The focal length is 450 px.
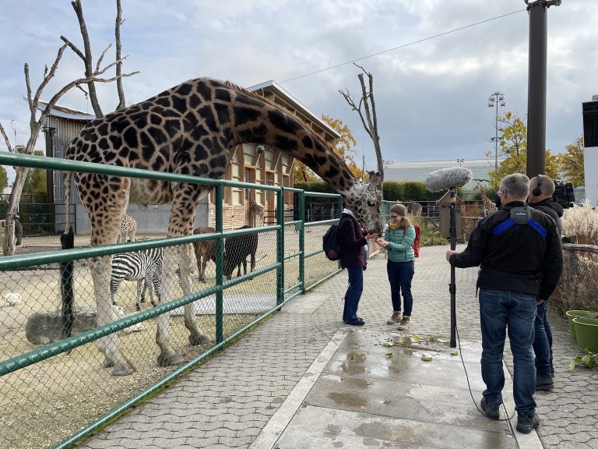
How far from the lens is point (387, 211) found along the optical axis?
52.3ft

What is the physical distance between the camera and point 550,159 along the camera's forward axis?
128 feet

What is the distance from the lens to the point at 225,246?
8844 mm

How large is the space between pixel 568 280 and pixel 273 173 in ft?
68.5

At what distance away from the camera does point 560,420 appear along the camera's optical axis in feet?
11.1

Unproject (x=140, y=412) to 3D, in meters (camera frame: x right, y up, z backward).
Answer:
(-1.22, -1.45, -3.47)

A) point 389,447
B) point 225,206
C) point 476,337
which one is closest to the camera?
point 389,447

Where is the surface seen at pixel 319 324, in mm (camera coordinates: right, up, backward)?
(279, -1352, -6082)

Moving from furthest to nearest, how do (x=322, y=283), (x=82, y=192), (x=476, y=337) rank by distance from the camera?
(x=322, y=283)
(x=476, y=337)
(x=82, y=192)

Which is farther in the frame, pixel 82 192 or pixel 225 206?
pixel 225 206

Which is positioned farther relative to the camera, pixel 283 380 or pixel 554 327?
pixel 554 327

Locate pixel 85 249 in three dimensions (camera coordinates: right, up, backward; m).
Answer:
(-1.41, -0.17, -2.97)

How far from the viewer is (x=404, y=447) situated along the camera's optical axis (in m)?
2.95

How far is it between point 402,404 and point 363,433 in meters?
0.62

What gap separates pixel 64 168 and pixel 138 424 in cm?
190

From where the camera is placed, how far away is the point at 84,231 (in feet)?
61.5

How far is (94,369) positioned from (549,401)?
4138mm

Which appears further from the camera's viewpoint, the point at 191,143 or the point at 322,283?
the point at 322,283

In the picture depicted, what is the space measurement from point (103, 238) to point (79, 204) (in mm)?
18122

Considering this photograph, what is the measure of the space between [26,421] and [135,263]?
12.6ft

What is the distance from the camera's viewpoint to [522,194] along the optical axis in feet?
10.8

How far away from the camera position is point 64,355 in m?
4.93

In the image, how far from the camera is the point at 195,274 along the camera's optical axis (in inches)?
421
